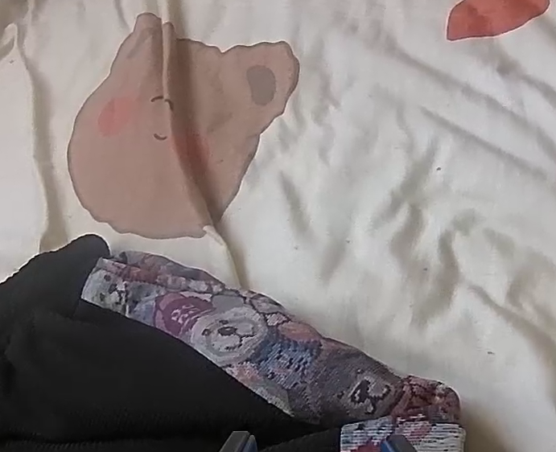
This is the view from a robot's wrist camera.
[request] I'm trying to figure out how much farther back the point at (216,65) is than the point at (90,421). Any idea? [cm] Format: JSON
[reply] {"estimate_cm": 15.8}
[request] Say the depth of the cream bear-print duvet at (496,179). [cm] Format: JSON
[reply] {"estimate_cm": 28.2}
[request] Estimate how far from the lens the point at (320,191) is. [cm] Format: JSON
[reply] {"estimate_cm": 32.1}
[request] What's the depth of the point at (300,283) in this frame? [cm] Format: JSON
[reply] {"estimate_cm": 29.4}
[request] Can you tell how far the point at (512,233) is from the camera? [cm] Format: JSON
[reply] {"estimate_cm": 26.5}
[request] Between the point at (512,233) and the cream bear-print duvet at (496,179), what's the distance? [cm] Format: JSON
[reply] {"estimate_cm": 3.1}
